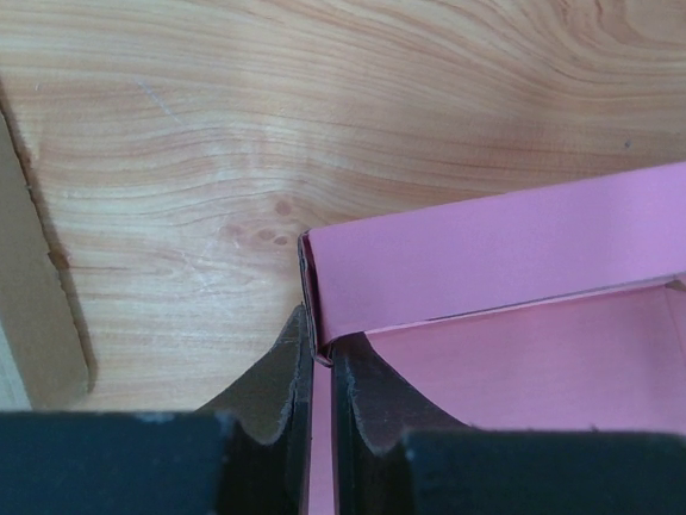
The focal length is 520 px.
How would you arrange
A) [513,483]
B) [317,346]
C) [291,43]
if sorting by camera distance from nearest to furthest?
[513,483] → [317,346] → [291,43]

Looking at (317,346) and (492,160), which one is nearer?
(317,346)

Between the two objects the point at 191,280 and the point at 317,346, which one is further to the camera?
the point at 191,280

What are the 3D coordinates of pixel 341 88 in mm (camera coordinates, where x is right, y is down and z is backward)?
(-1, -57, -175)

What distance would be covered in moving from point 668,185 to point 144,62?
0.513 feet

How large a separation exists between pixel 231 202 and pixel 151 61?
0.176ft

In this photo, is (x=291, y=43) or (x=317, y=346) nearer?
(x=317, y=346)

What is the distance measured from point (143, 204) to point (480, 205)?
12.0 cm

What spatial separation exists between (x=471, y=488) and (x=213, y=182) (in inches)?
6.26

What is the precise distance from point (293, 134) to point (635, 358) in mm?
144

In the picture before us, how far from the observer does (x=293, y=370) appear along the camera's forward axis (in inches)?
3.80

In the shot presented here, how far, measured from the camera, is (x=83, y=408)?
7.15 inches

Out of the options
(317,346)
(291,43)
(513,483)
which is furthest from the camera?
(291,43)

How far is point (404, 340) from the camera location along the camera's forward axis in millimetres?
181

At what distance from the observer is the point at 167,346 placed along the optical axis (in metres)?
0.181

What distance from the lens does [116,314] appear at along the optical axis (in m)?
0.179

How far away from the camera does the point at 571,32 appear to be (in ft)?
0.583

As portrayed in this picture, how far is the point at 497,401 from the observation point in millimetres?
179

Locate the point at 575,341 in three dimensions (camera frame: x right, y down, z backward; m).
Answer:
(0.082, 0.030, -0.183)

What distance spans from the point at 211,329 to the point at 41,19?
0.119 metres

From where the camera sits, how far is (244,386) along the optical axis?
8.8cm

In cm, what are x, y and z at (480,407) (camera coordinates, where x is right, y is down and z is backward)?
(4.7, 5.1, -17.8)

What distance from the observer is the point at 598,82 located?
18.0cm
